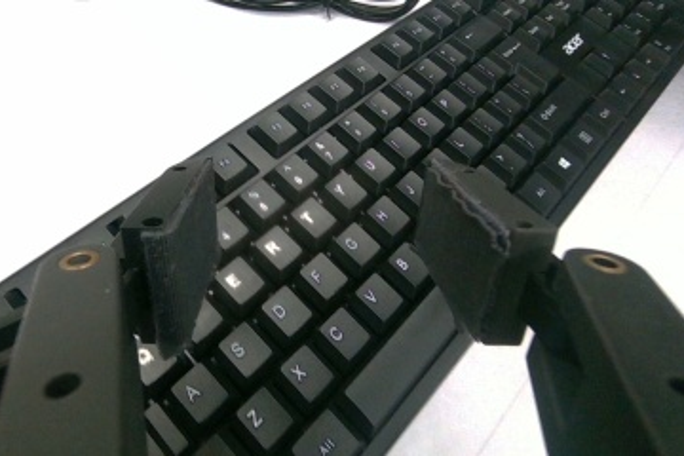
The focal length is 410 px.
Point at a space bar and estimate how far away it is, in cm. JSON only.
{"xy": [384, 382], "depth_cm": 13.6}
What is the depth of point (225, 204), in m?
0.160
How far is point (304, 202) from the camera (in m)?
0.161
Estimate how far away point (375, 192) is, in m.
0.171
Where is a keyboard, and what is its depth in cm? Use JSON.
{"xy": [513, 86], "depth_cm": 20.8}
